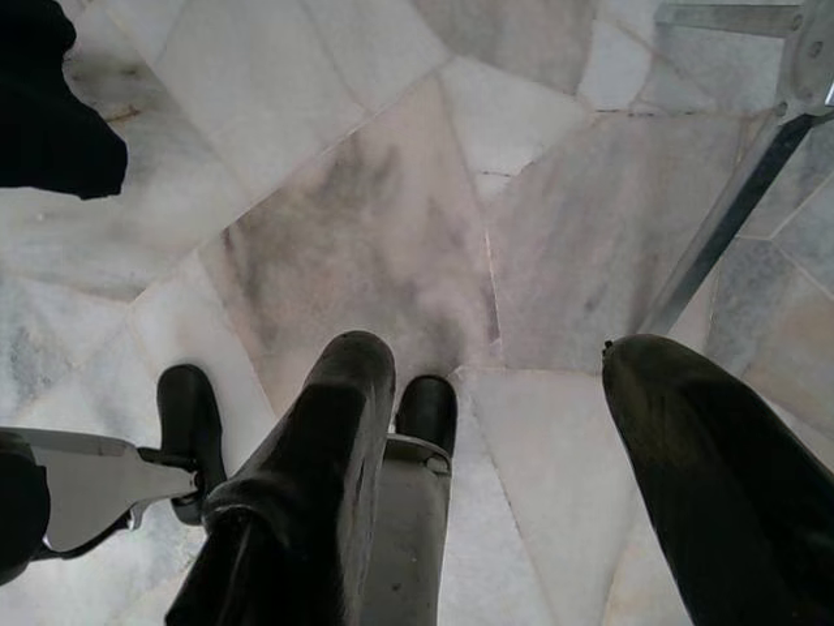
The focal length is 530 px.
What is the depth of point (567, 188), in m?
0.63
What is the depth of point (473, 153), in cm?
64.2
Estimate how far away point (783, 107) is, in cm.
34.6
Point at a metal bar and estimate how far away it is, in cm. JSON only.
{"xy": [777, 142], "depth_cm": 36.3}
